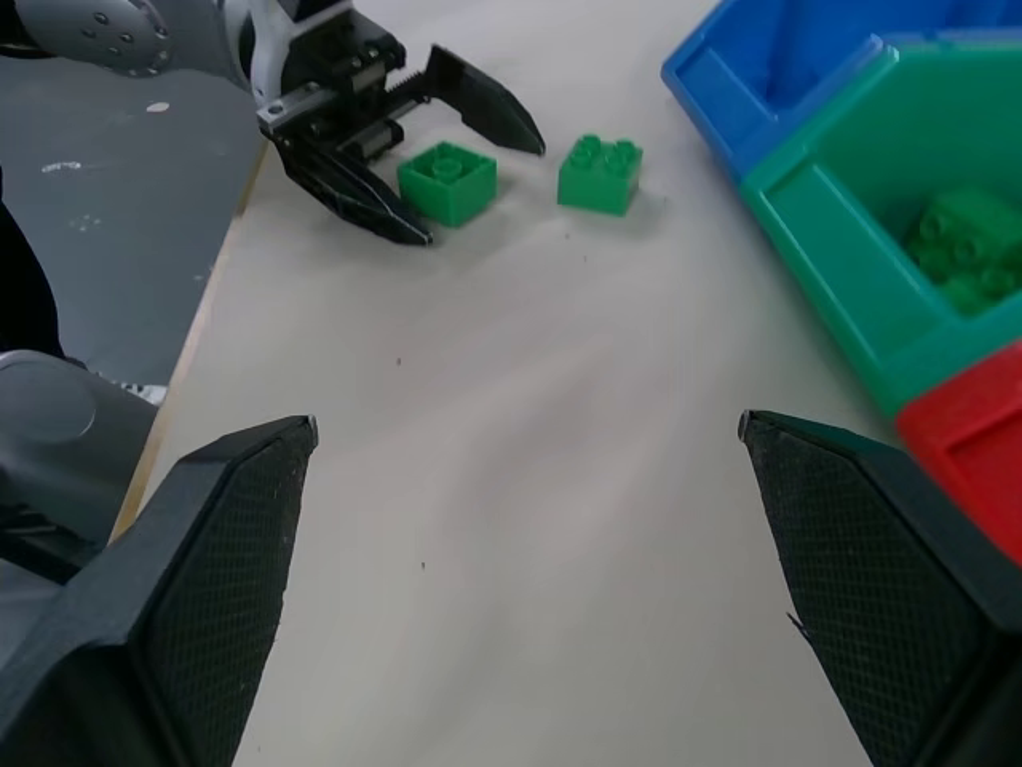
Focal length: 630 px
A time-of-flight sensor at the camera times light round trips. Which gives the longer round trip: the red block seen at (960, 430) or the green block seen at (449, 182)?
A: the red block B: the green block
B
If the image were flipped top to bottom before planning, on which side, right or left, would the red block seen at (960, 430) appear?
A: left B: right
B
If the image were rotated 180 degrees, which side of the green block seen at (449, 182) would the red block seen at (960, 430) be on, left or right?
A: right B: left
B
